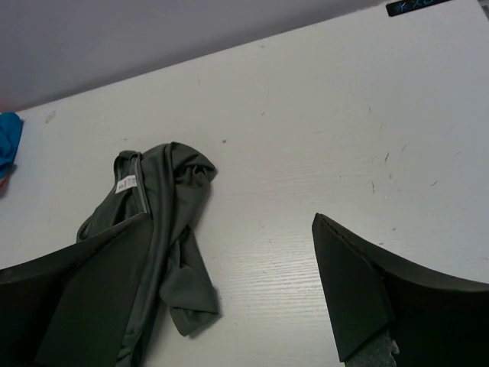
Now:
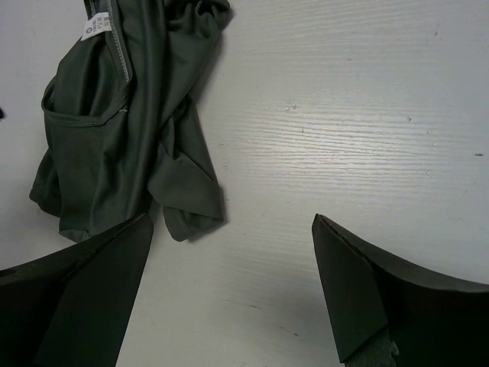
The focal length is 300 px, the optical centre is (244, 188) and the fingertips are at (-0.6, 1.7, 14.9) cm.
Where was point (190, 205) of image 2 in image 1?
[193, 303]
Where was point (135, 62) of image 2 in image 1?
[152, 204]
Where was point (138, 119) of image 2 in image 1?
[154, 242]
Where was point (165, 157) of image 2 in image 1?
[174, 267]
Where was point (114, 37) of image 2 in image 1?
[138, 189]
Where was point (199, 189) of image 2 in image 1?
[199, 288]
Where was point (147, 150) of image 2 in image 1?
[160, 263]
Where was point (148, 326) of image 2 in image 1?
out of view
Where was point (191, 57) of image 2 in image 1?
[191, 199]
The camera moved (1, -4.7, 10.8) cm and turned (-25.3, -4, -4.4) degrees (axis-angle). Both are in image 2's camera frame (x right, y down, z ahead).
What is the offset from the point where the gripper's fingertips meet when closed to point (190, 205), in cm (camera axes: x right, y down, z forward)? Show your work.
In image 1: (193, 303)
Lens distortion: small
With the camera's turn undone = (193, 303) rotated by (25.3, 4, 4.4) degrees = (214, 162)
Parallax in y = 162 - 205 = -43 px
Pixels from centre = 162 - 188 = -26 px
Depth = (focal length * move down - pixels from centre * move ahead) / parallax = (300 * (-4.7) - (-26) * 10.8) / (-43) = (-1410 - (-280.8)) / (-43) = -1129.2 / (-43) = 26.3 cm
Right of the camera = (x - centre x) * depth / focal length = (190 - 244) * 26.3 / 300 = -4.7 cm
Down from the camera = (y - centre y) * depth / focal length = (205 - 188) * 26.3 / 300 = 1.5 cm
From the fingertips = (right, down, depth) - fingertips = (-4.7, 1.5, 26.3) - (-0.6, 1.7, 14.9) = (-4.1, -0.2, 11.4) cm
Between the fingers? no
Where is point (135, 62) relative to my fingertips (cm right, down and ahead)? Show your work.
In image 1: (152, 204)
Lens distortion: small
With the camera's turn undone = (152, 204) rotated by (25.3, 4, 4.4) degrees = (173, 59)
Parallax in x = 173 - 135 = 38 px
Pixels from centre = 173 - 244 = -71 px
Depth = (focal length * move right - pixels from centre * move ahead) / parallax = (300 * 1 - (-71) * 10.8) / 38 = (300 - (-766.8)) / 38 = 1066.8 / 38 = 28.1 cm
Right of the camera ~ -10.4 cm
Down from the camera ~ -11.9 cm
From the fingertips = (right, down, depth) - fingertips = (-10.4, -11.9, 28.1) - (-0.6, 1.7, 14.9) = (-9.8, -13.6, 13.2) cm
Between the fingers? no
